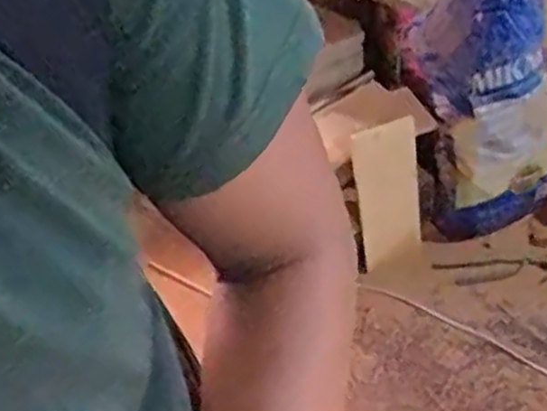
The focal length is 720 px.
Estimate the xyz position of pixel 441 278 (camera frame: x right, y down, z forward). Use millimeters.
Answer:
(427, 185, 1779)

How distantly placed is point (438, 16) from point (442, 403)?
91.6 centimetres

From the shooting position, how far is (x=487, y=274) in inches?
73.58

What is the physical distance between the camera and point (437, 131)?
1.834 m

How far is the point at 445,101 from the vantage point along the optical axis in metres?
1.769

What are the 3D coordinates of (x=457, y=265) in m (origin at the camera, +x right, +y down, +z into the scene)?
(0.493, 0.159, 1.882)

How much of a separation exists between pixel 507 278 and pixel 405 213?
1.053 feet

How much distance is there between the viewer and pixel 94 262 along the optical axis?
240 millimetres

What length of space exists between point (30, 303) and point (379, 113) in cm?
172.4

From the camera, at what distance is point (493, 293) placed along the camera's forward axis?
180.5 cm

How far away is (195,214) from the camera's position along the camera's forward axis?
36.6cm

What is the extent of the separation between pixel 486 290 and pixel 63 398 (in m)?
1.700

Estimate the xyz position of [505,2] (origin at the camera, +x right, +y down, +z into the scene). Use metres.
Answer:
(0.527, -0.458, 1.624)

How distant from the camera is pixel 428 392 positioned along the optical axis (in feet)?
5.091

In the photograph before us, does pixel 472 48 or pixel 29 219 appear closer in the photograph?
pixel 29 219

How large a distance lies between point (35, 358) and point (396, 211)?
1667 mm

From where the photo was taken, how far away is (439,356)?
162.7cm

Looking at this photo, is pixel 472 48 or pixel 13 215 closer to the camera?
pixel 13 215

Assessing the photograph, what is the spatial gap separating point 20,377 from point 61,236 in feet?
0.144

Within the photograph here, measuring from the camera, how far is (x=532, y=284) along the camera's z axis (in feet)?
5.903
